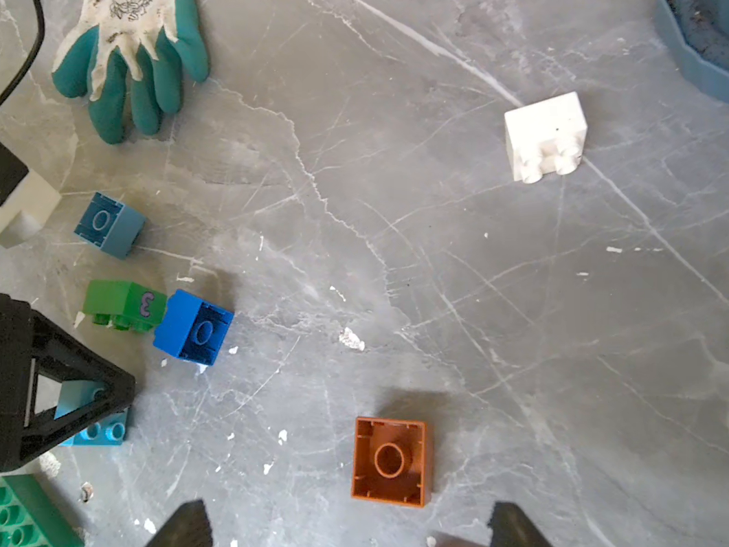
(1) If I put my fingers on the left side of the small green brick located at x=28, y=540, from the camera's view, are they between the small green brick located at x=28, y=540 and the blue brick located at x=193, y=331?
Solution: No
(2) To slide the small green brick located at x=28, y=540 toward the blue brick located at x=193, y=331, which way do I push it, right or left, from the camera's view?
Solution: Right
